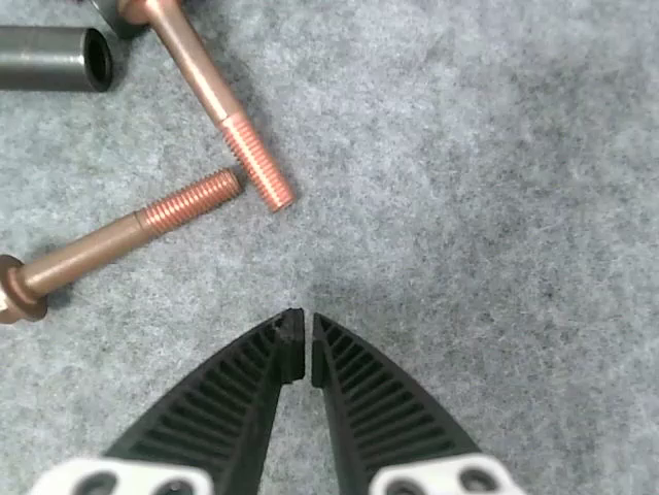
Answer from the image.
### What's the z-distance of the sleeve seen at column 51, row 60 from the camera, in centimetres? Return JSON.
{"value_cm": 13.0}

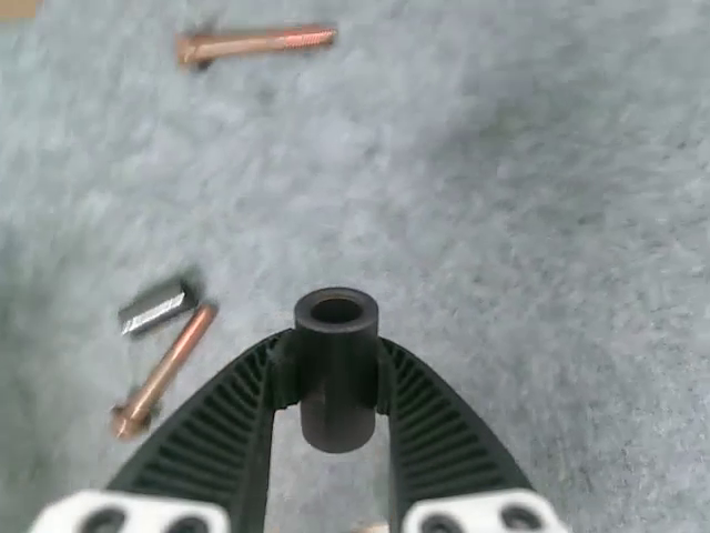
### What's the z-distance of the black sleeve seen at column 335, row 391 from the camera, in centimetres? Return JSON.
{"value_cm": 11.9}

